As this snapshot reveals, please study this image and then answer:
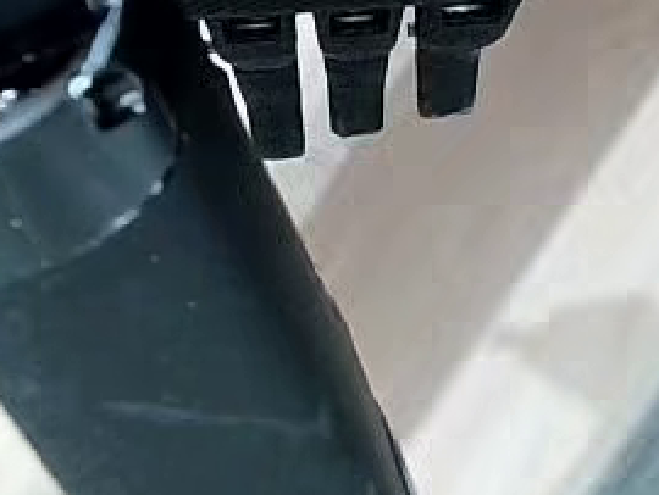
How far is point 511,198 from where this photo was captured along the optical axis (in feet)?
1.726

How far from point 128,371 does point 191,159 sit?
0.068ft

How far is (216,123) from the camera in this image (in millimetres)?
66

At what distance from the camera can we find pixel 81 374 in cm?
6.7

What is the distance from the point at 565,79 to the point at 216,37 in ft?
1.513

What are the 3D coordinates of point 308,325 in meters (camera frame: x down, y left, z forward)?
(0.008, 0.002, 0.076)

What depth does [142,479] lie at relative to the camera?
0.075 metres

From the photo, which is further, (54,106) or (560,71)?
(560,71)

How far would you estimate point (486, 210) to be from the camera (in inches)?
21.12

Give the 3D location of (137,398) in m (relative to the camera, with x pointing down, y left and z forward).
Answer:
(0.014, 0.018, 0.070)

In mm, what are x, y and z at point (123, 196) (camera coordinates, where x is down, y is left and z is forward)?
(-4, 17, 59)

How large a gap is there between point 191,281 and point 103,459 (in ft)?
0.071

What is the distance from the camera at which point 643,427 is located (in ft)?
1.614

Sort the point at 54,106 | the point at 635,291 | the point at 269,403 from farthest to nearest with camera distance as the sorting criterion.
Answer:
the point at 635,291, the point at 269,403, the point at 54,106

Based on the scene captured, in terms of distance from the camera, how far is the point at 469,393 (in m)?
0.515

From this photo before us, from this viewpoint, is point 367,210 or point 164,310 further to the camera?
point 367,210

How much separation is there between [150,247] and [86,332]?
1.0 cm

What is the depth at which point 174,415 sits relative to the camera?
0.071 m

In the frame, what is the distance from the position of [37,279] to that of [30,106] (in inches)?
0.59

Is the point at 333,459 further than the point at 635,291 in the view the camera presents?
No

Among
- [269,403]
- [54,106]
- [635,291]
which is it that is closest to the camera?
[54,106]

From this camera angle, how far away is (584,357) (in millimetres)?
476
